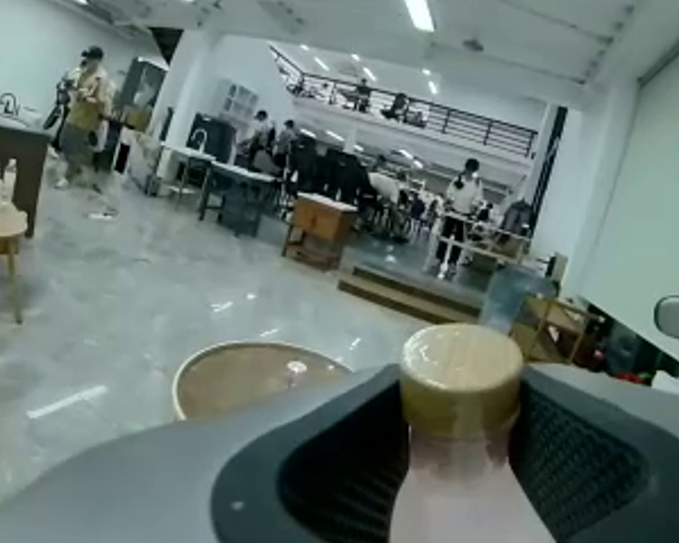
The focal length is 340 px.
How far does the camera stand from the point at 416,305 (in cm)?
326.5

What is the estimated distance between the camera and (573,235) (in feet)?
7.292

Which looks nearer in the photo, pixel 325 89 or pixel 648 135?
pixel 648 135

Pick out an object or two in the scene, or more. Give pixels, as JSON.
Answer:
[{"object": "small bottle", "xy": [464, 519]}]

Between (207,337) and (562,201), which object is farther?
(562,201)

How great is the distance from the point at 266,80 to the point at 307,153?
1.762 meters

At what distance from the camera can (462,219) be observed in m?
3.631

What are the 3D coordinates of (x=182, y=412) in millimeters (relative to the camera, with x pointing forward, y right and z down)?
(882, -401, 355)

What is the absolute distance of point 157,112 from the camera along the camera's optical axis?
476.0 centimetres

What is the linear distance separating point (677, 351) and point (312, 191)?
14.177ft

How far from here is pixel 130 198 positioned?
4.283 meters

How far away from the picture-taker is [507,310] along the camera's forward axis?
2379 mm

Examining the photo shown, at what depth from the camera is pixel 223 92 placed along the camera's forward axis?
192.44 inches

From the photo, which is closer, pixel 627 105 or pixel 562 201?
pixel 627 105

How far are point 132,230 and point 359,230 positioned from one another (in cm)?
290.3

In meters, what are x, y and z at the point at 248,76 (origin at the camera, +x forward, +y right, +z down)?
(4.961, -1.565, -2.928)

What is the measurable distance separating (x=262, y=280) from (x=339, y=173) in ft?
6.626

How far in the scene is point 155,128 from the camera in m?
4.821
